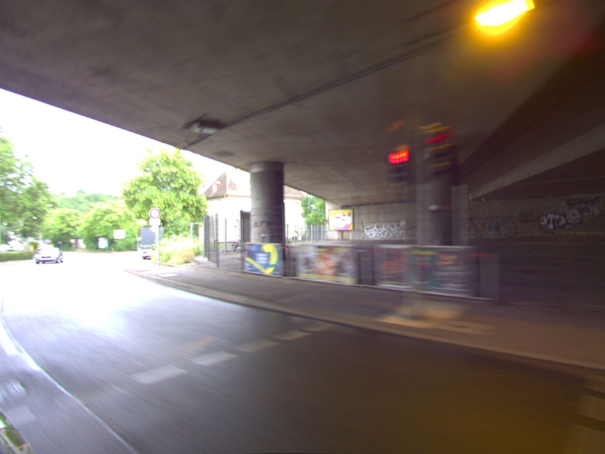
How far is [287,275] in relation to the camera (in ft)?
37.8

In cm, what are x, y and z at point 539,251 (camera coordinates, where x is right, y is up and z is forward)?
(1318, -134, 2145)

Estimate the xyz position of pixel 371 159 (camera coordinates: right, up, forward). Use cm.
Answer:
(307, 291, 1689)

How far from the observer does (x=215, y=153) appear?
46.6 ft

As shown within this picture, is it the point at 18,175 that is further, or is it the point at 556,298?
the point at 18,175

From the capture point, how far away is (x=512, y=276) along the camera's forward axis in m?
11.1

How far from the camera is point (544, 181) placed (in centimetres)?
2553

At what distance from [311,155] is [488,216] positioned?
32244mm

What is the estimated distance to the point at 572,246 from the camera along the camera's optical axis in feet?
80.9

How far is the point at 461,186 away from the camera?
7317 millimetres

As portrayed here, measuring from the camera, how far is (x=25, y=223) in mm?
45188

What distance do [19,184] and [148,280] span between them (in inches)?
1773

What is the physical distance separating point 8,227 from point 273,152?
45538mm

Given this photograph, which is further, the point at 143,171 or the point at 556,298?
the point at 143,171

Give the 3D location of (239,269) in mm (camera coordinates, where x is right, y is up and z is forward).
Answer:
(-2355, -1547, 13950)

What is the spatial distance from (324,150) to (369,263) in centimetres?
713

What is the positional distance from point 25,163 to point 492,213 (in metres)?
54.6

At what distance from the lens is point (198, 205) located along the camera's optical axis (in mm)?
48116

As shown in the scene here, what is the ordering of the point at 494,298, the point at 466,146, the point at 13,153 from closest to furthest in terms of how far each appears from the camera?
1. the point at 494,298
2. the point at 466,146
3. the point at 13,153

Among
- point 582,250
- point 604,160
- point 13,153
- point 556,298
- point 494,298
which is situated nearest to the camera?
point 494,298

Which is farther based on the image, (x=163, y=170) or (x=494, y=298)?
(x=163, y=170)

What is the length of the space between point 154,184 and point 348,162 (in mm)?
36395

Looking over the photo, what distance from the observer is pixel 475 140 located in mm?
13720
